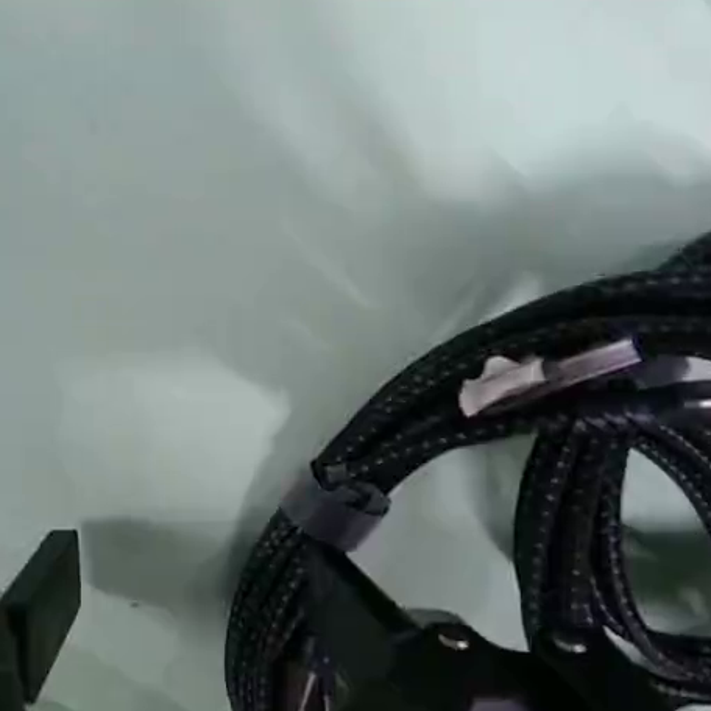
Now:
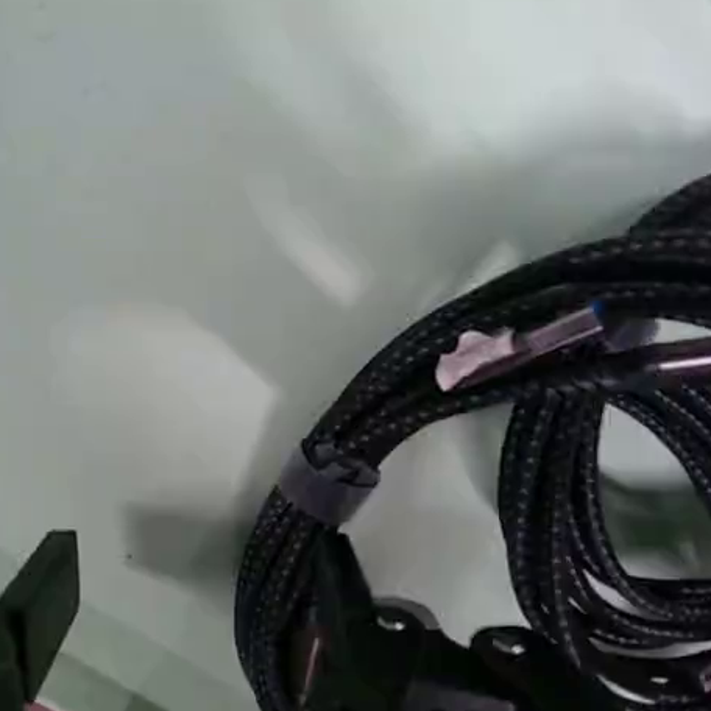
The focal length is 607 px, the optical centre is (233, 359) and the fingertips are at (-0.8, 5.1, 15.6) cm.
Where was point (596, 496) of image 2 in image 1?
[618, 541]
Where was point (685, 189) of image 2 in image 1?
out of view
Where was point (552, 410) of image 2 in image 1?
[576, 447]
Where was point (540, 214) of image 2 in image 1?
[560, 250]
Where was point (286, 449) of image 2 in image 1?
[291, 472]
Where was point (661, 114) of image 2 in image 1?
[690, 156]
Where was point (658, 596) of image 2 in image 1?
[678, 652]
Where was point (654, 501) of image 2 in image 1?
[669, 550]
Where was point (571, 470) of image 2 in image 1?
[594, 511]
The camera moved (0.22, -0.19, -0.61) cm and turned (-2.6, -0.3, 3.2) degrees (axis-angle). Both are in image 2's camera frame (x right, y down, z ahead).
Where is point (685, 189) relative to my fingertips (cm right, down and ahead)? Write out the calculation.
In image 1: out of view, so can't triangulate
Depth by eye: about 13.8 cm
Right of the camera = (x - centre x) * depth / focal length = (685 - 233) * 13.8 / 607 = 10.3 cm
Down from the camera = (y - centre y) * depth / focal length = (189 - 359) * 13.8 / 607 = -3.9 cm
From the fingertips = (right, down, depth) - fingertips = (10.3, -3.9, 13.8) - (-0.8, 5.1, 15.6) = (11.1, -9.0, -1.8) cm
Between the fingers? no
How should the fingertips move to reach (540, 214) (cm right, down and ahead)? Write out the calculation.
In image 1: (560, 250)
Lens distortion: small
With the camera's turn undone = (560, 250) rotated by (2.6, 0.3, -3.2) degrees = (560, 202)
Shift in x = 560 - 540 = 20 px
Pixels from centre = 560 - 233 = 327 px
Depth = (focal length * move right - pixels from centre * move ahead) / shift = (607 * 0.22 - 327 * (-0.61)) / 20 = (133.54 - (-199.47)) / 20 = 333.01 / 20 = 16.7 cm
Right of the camera = (x - centre x) * depth / focal length = (540 - 233) * 16.7 / 607 = 8.4 cm
Down from the camera = (y - centre y) * depth / focal length = (214 - 359) * 16.7 / 607 = -4.0 cm
From the fingertips = (right, down, depth) - fingertips = (8.4, -4.0, 16.7) - (-0.8, 5.1, 15.6) = (9.2, -9.1, 1.1) cm
Between the fingers? no
